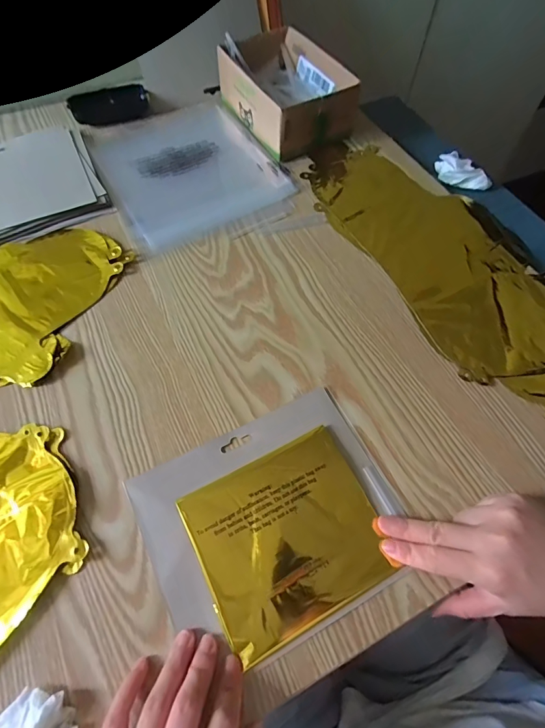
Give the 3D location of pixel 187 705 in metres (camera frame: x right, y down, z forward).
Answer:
(-0.051, 0.204, 0.236)

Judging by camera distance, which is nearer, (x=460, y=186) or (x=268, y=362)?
(x=268, y=362)

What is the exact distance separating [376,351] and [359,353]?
1.8 cm

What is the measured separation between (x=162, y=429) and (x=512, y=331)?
14.34 inches

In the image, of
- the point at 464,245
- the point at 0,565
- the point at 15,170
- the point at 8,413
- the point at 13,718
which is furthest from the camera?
the point at 15,170

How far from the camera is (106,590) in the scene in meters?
0.30

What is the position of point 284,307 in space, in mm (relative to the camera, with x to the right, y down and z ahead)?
(13, -61, 426)

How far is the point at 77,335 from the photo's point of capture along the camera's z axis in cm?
40.8

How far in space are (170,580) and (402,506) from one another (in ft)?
0.63

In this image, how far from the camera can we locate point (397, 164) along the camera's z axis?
1.792 feet

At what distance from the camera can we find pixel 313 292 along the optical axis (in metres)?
0.44

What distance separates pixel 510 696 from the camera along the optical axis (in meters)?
0.36

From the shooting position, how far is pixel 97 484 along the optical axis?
33.4 cm

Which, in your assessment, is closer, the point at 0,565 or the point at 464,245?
the point at 0,565

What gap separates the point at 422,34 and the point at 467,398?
0.85 meters

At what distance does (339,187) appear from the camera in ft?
1.71

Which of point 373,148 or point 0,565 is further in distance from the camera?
point 373,148

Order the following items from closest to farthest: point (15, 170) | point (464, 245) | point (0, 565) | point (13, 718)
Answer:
point (13, 718) → point (0, 565) → point (464, 245) → point (15, 170)

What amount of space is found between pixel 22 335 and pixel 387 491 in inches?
15.13

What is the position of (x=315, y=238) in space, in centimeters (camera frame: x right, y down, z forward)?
(5.2, -15.2, 47.8)

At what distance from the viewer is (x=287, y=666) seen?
0.27 m

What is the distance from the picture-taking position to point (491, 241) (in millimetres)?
484

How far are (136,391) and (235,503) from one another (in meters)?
0.15
